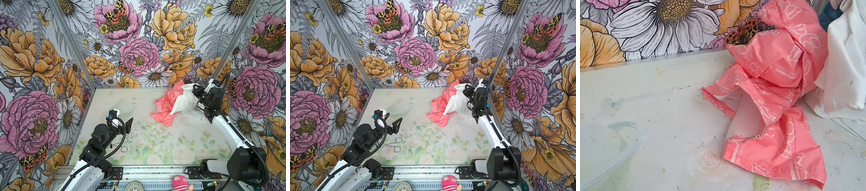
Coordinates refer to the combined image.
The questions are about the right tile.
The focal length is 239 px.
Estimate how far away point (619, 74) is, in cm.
59.3
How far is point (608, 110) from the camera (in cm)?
49.7
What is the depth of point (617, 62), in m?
0.66
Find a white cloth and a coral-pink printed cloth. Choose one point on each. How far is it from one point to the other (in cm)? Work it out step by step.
White cloth: at (861, 47), depth: about 41.0 cm
Coral-pink printed cloth: at (776, 91), depth: about 53.5 cm
Offset across the image: about 13.1 cm
Depth offset = 53.5 - 41.0 = 12.5 cm
Straight-line distance = sqrt(offset across the image^2 + depth offset^2) = sqrt(13.1^2 + 12.5^2) = 18.1 cm
